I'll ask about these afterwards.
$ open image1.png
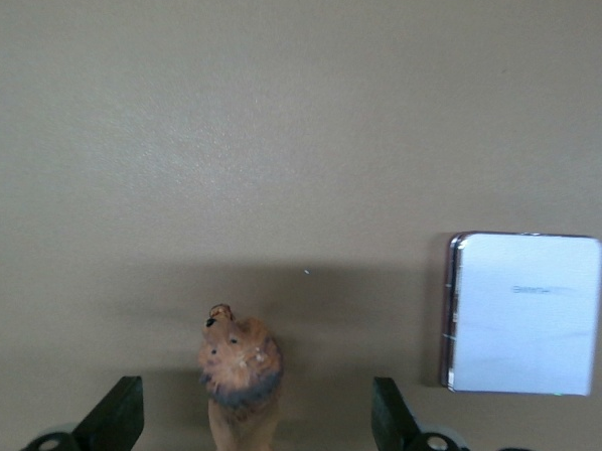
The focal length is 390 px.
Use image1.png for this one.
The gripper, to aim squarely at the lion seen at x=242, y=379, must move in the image up.
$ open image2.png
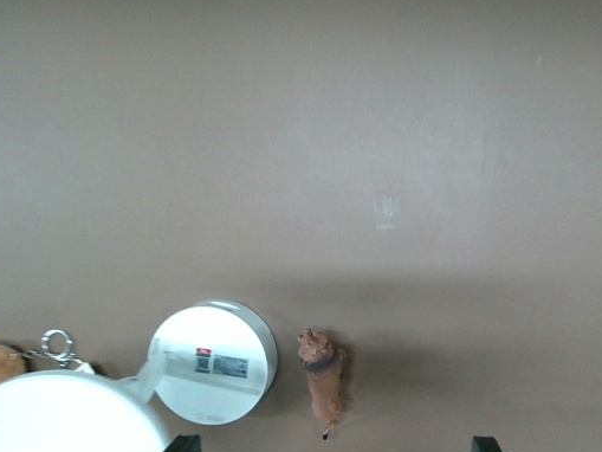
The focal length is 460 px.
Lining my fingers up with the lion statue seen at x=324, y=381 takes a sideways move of 3 centimeters left.
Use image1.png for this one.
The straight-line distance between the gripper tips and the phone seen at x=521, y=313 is 14 centimeters.
